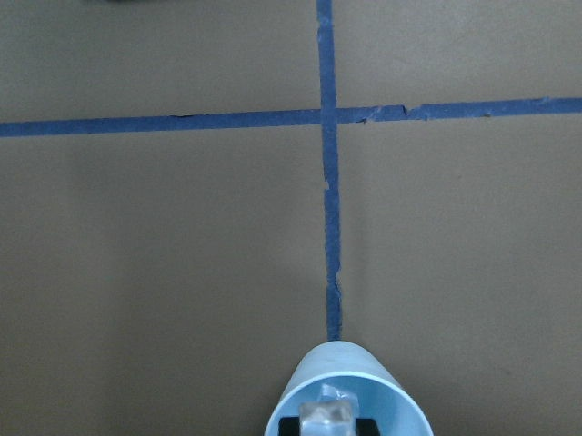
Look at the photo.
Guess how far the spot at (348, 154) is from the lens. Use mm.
269 mm
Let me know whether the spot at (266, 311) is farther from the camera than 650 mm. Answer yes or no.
no
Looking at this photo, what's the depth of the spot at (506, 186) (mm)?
262 mm
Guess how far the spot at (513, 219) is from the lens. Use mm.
262 mm
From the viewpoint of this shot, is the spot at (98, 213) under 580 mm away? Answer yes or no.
yes
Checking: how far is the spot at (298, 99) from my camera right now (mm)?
271 mm
